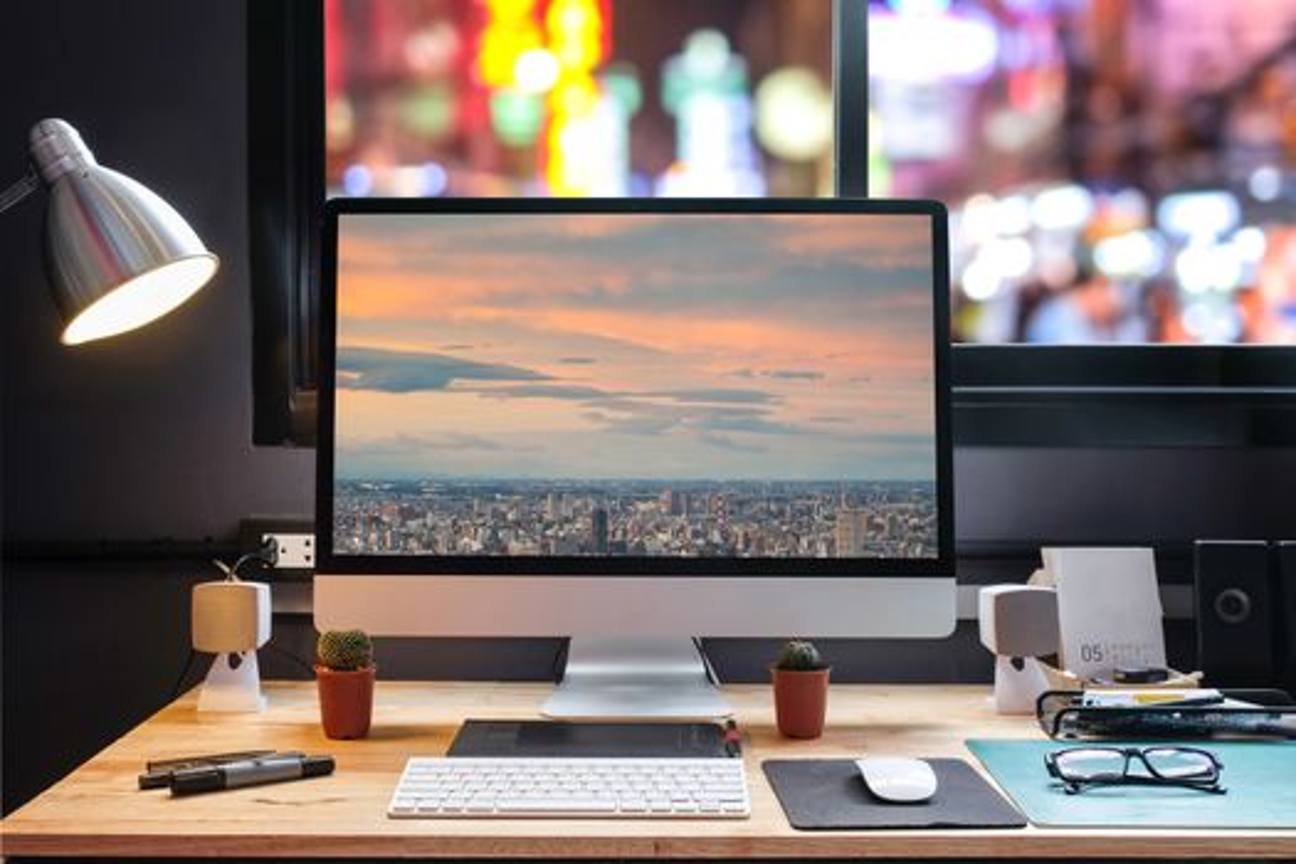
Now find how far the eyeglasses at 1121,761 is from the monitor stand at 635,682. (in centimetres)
47.4 centimetres or so.

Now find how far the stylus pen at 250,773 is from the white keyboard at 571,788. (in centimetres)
27.9 centimetres or so.

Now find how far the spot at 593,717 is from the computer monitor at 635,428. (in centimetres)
27.6 centimetres or so.

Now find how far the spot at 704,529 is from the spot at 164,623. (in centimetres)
67.0 centimetres or so.

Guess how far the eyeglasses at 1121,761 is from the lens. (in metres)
Roughly 1.784 metres from the viewpoint.

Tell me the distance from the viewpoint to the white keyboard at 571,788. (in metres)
That's 1.673 metres.

